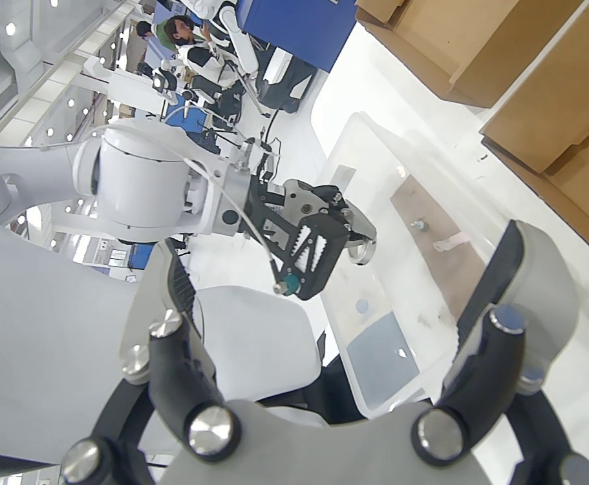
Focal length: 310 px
Can you tell me which is farther away, the spot at 121,136 or the spot at 359,270? the spot at 359,270
whether the spot at 469,350 is farther from the viewer than the spot at 301,338
(yes/no) no
The spot at 292,340: more than 27 cm from the lens or not? (yes/no) yes
Of the spot at 478,456 and the spot at 566,132, which has the smaller depth? the spot at 566,132
